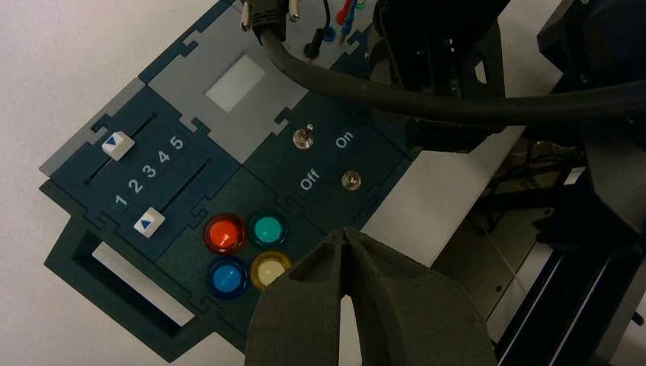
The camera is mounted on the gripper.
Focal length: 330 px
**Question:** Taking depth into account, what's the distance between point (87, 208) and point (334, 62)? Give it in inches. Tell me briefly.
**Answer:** The estimated distance from point (334, 62) to point (87, 208) is 9.0 in.

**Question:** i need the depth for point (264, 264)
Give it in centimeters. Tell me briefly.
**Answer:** Seen from the camera, point (264, 264) lies at a depth of 25.7 cm.

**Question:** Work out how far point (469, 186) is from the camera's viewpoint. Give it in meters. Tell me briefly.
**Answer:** In this image, the depth of point (469, 186) is roughly 0.396 m.

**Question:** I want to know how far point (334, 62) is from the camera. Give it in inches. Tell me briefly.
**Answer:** Point (334, 62) has a depth from the camera of 11.5 in.

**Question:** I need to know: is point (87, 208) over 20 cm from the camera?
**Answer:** yes

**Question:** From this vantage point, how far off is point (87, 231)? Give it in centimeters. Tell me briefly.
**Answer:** In this image, the depth of point (87, 231) is roughly 24.3 cm.

